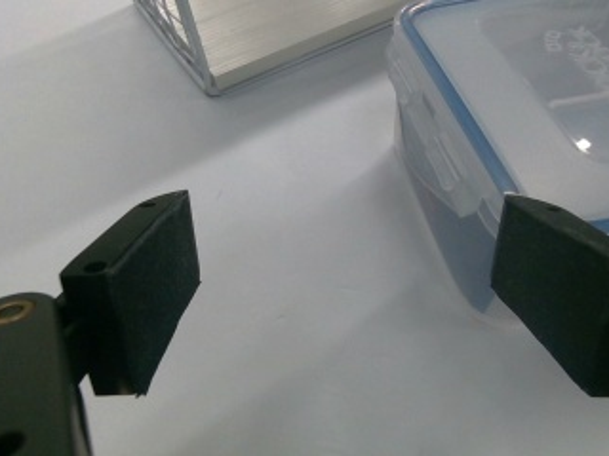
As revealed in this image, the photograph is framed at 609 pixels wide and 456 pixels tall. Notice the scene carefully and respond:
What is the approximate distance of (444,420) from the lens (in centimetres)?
13.6

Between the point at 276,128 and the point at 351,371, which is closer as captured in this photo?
the point at 351,371

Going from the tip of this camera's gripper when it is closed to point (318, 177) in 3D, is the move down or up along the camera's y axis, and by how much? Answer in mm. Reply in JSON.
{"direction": "up", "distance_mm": 27}

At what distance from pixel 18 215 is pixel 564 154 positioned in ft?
0.78

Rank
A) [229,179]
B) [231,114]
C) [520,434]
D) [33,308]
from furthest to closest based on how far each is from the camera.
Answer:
[231,114]
[229,179]
[520,434]
[33,308]

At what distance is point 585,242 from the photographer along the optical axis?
0.08 meters

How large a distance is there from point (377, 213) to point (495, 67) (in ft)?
0.25

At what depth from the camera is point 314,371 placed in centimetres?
14.9

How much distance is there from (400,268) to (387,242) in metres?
0.01

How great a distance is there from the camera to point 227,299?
0.557 feet

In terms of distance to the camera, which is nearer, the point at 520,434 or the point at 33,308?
the point at 33,308

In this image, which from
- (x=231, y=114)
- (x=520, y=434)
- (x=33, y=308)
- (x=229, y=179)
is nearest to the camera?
(x=33, y=308)

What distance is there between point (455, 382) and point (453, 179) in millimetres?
71

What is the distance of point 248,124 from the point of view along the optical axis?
0.763 ft

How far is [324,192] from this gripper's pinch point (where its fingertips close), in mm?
90

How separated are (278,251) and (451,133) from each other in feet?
0.28

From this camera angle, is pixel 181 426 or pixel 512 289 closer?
pixel 512 289

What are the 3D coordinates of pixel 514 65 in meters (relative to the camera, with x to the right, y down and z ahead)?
(0.079, -0.061, 0.151)

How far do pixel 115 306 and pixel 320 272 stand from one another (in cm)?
11.0

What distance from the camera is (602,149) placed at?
0.417 ft

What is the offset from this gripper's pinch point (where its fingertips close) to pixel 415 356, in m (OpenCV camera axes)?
(0.027, 0.045, 0.038)

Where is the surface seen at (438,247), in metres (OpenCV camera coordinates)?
(0.057, 0.009, 0.174)

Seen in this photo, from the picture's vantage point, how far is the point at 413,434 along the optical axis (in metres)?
0.13

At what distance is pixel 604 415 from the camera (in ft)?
0.43

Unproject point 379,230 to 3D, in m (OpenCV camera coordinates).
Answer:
(0.034, 0.001, 0.183)

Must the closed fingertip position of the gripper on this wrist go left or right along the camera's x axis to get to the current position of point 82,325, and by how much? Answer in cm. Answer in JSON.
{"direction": "left", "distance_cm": 5.1}

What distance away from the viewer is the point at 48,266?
7.39 inches
